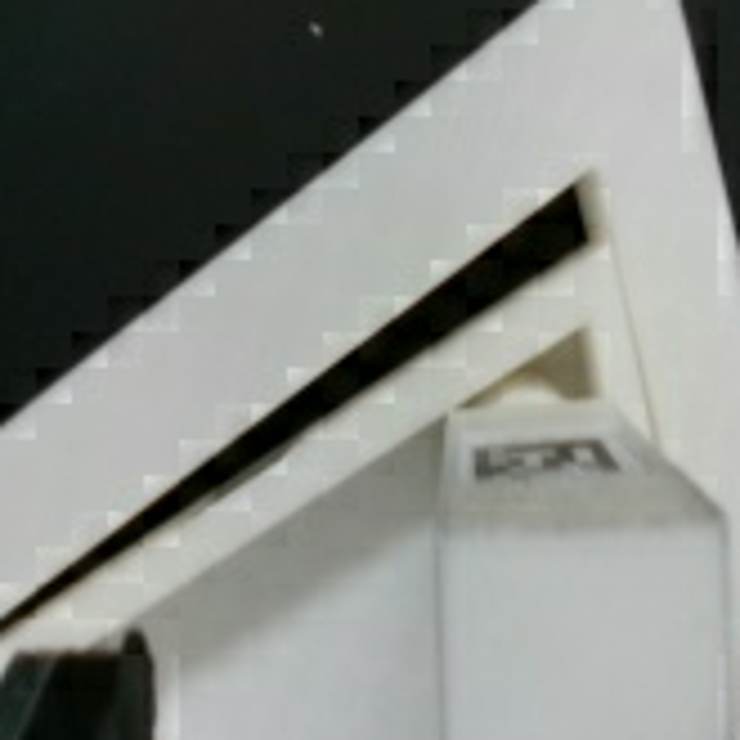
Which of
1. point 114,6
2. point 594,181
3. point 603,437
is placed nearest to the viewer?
point 603,437

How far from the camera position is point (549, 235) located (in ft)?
0.500

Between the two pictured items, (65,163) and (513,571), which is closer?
(513,571)

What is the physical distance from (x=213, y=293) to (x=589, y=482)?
3.15 inches

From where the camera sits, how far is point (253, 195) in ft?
0.557

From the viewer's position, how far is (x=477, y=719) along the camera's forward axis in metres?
0.077

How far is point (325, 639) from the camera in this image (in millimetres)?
163

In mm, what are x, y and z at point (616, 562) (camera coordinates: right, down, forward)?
(26, 12, 75)

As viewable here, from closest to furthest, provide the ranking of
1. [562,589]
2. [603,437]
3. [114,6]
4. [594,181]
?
[562,589] → [603,437] → [594,181] → [114,6]

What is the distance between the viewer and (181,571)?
0.146m

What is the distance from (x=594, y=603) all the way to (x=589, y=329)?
64mm

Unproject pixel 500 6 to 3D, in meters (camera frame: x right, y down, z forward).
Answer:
(0.030, -0.047, 0.159)

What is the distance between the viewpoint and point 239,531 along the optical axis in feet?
0.472

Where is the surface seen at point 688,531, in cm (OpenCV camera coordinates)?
(3.4, 1.0, 7.4)

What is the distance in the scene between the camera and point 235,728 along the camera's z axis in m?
0.168

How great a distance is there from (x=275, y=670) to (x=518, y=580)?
0.099m

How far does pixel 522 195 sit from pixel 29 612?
11.3cm

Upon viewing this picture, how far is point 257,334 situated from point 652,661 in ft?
0.285

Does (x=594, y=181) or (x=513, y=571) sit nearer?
(x=513, y=571)

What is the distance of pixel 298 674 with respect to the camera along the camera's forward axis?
16.4cm

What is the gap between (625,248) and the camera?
13.0 cm

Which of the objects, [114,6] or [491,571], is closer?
[491,571]
